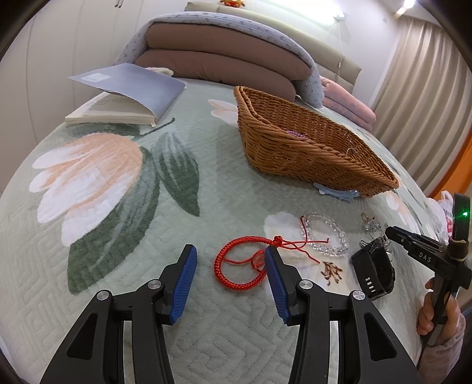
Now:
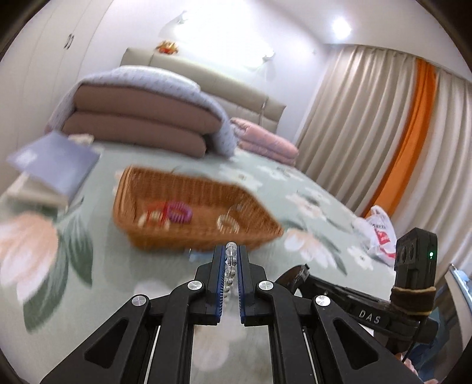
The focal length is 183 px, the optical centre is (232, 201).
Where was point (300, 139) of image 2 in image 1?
[374, 106]
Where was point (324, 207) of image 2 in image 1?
[403, 178]
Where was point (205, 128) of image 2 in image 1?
[296, 73]
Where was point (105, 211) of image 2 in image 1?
[208, 130]
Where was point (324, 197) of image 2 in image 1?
[400, 168]
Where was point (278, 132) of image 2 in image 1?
[353, 95]
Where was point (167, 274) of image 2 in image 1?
[299, 207]
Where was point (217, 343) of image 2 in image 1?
hidden
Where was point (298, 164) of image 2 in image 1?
[373, 131]
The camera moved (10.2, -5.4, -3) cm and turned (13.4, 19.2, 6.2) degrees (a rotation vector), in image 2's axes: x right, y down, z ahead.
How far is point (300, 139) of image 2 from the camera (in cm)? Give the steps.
In image 1: (374, 106)
Lens distortion: too large to triangulate
Estimated depth ≈ 235.0 cm
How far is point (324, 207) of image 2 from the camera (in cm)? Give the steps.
In image 1: (403, 178)
Lens distortion: too large to triangulate
Estimated depth ≈ 88.2 cm
